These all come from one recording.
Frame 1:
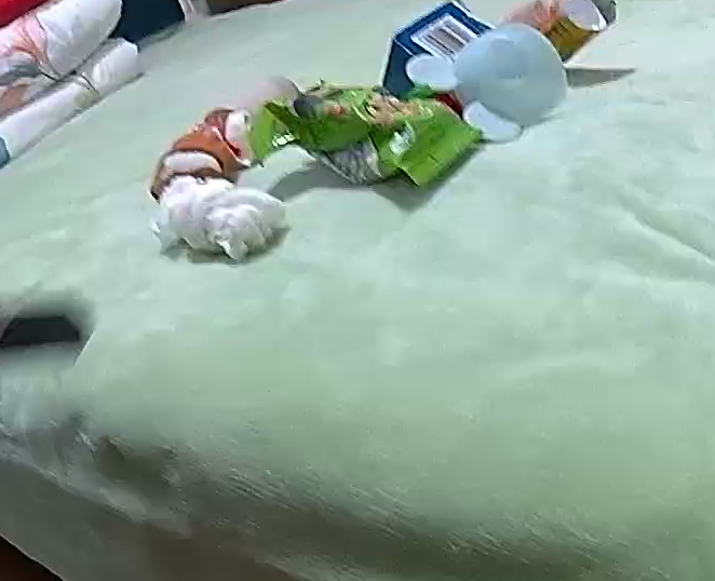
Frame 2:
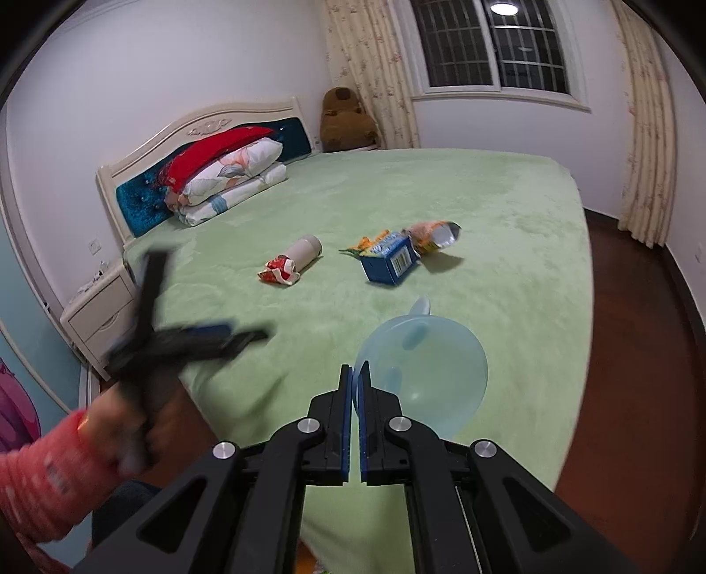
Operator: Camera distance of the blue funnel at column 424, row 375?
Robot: 144 millimetres
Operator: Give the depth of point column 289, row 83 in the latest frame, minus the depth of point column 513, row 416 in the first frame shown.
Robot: 1576 millimetres
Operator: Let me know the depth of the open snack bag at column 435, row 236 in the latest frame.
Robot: 370 millimetres
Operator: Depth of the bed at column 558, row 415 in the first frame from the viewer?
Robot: 177 millimetres
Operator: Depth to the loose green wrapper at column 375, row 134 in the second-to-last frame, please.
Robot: 323 millimetres
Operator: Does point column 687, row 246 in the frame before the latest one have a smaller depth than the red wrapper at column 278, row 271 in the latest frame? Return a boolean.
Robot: True
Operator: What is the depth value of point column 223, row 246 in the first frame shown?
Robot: 324 millimetres
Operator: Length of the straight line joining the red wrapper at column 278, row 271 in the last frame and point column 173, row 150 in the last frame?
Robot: 1732 millimetres
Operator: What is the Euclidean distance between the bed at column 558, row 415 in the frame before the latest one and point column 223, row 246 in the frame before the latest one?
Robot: 198 millimetres
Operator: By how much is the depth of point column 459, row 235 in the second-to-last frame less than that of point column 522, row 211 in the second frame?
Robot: 254 millimetres
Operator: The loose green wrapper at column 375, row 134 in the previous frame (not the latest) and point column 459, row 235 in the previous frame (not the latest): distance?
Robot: 84 millimetres
